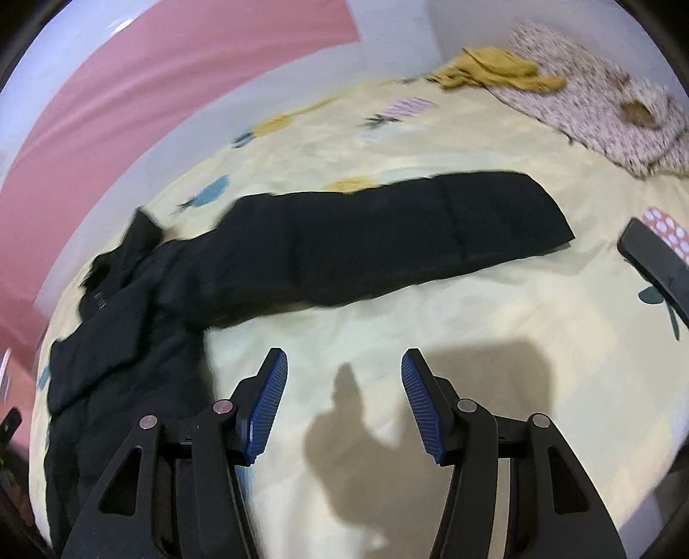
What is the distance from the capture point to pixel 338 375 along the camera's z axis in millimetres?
179

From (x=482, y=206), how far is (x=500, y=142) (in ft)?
0.708

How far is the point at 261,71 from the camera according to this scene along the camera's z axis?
540 millimetres

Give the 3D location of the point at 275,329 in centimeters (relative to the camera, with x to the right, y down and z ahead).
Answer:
(-5.8, 3.5, 22.1)

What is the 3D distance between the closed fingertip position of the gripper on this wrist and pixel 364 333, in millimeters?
65

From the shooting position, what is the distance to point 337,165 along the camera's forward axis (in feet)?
1.298

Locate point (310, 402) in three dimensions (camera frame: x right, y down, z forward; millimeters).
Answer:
(-22, 79, 172)

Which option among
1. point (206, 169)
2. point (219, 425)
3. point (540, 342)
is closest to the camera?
point (219, 425)

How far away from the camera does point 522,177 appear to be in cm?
21.5

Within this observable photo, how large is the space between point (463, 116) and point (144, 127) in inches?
32.58

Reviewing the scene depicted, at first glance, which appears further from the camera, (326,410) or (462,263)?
(462,263)

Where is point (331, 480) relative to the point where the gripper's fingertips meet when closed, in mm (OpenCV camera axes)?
(-8, 81, 2)

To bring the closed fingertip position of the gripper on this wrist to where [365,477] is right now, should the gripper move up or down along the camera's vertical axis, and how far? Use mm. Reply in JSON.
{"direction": "down", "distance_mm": 75}

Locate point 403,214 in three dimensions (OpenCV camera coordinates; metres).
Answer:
(0.053, -0.065, 0.224)

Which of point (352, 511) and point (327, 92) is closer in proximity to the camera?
point (352, 511)

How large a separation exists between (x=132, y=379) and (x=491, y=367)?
330mm

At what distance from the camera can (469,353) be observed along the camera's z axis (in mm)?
155

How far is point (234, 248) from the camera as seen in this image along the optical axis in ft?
0.726

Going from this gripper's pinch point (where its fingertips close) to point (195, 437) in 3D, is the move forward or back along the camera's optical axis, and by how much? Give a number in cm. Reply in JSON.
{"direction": "back", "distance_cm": 7.2}

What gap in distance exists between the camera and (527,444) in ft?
0.174

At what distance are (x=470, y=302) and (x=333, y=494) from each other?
0.521 feet

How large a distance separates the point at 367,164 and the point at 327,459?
0.368 metres

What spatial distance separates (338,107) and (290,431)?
74.4 centimetres

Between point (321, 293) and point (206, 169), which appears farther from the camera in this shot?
point (206, 169)

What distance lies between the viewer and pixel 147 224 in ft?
1.191

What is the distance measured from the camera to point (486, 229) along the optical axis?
19.2 centimetres

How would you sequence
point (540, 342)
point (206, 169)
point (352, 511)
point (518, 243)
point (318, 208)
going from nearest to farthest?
point (352, 511), point (540, 342), point (518, 243), point (318, 208), point (206, 169)
